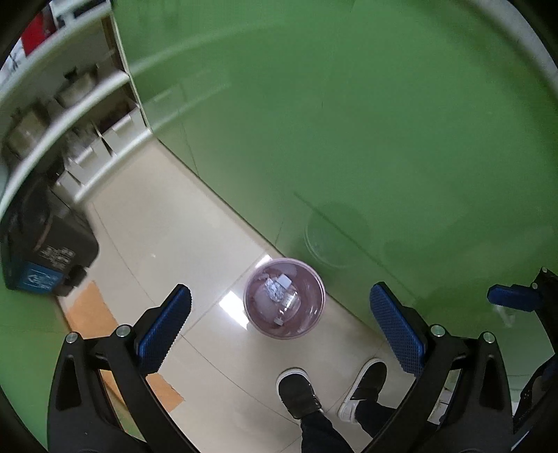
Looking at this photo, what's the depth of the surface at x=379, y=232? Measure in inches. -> 11.3 in
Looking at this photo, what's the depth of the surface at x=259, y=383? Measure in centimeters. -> 58.2 cm
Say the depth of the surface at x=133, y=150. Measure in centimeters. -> 80.3 cm
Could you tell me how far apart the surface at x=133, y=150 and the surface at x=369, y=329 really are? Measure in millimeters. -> 1281 mm
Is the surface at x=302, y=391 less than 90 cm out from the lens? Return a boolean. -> true
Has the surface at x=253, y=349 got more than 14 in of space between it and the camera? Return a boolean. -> true
